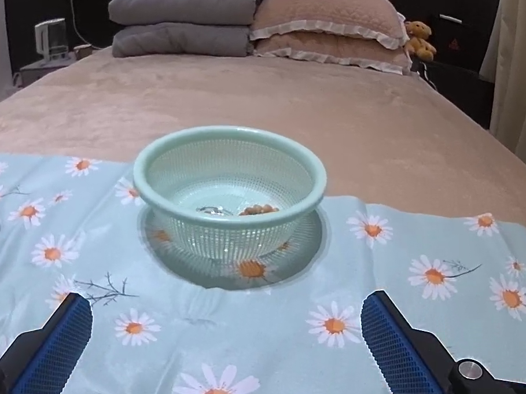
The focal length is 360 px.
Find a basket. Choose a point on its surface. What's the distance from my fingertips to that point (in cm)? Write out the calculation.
Where the fingertips would meet: at (224, 297), depth ~ 12.9 cm
Basket: at (198, 177), depth ~ 48.0 cm
Ahead = object depth - fingertip depth = 48.0 - 12.9 = 35.1 cm
Right of the fingertips ~ -3.2 cm
Down from the fingertips ~ -6.5 cm
Distance = sqrt(ahead**2 + right**2 + down**2) = sqrt(35.1**2 + (-3.2)**2 + (-6.5)**2) = 35.8 cm
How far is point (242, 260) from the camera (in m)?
0.363
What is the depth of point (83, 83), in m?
1.021
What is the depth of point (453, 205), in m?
0.449
